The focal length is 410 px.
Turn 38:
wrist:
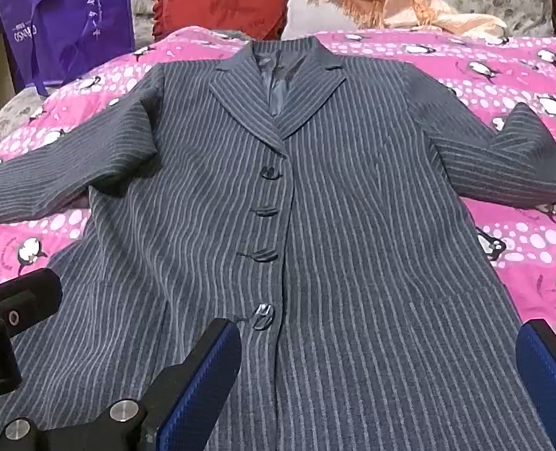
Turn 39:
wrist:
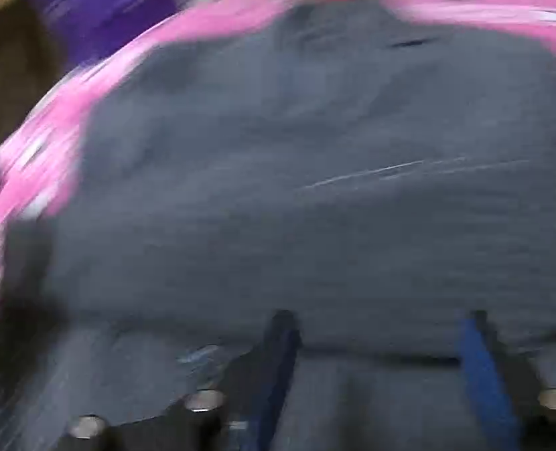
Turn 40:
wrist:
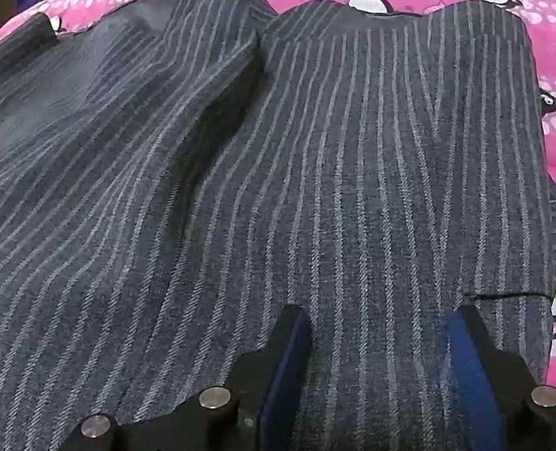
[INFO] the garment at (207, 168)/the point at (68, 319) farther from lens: the garment at (207, 168)
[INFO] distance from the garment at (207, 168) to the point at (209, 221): 2.8 cm
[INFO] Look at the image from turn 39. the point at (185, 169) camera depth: 27.3 cm
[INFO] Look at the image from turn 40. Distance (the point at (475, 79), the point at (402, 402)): 15.2 cm
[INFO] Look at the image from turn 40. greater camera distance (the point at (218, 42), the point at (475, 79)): the point at (218, 42)
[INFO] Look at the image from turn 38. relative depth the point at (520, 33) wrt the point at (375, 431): 73.5 cm
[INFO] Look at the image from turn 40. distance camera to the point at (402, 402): 10.2 cm
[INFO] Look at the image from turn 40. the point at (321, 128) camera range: 17.8 cm
